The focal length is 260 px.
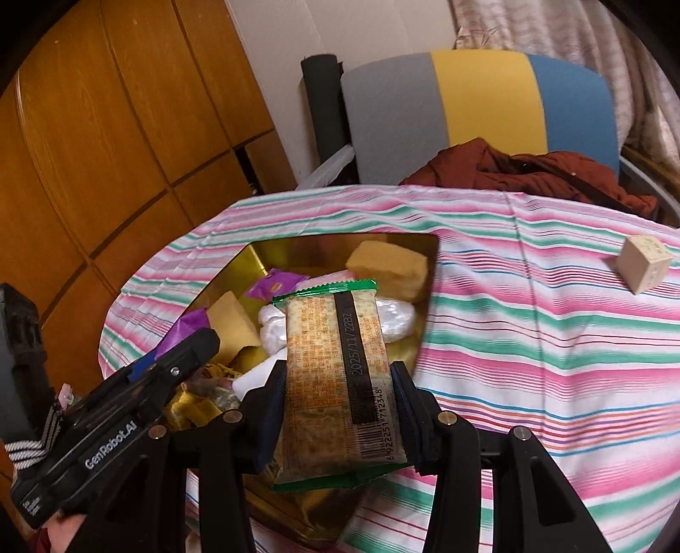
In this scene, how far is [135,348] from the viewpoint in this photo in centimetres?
35.1

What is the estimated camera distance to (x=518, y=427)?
0.063 meters

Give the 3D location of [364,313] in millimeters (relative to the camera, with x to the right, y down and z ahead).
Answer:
(12, 7, 127)

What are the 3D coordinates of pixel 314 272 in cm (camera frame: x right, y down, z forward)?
(-3.1, -3.4, 34.5)

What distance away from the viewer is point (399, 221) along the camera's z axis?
35.9 centimetres

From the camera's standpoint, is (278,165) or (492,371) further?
(278,165)

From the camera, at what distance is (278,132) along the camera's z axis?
120.3cm

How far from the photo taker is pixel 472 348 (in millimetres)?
195

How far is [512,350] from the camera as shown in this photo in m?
0.176

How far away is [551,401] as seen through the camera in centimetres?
13.6

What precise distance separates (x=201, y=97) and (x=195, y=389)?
1.122 m

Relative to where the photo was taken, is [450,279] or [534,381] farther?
[450,279]

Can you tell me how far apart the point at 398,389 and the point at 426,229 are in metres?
0.280

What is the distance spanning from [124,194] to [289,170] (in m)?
0.956

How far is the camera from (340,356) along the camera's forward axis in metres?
0.110

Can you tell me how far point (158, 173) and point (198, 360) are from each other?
0.861m

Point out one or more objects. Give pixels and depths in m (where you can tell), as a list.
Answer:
- rust-red cloth (531, 170): 0.409 m
- cracker pack (340, 383): 0.101 m
- small beige box (644, 264)
- counter (531, 340): 0.175 m
- chair (480, 98): 0.584 m
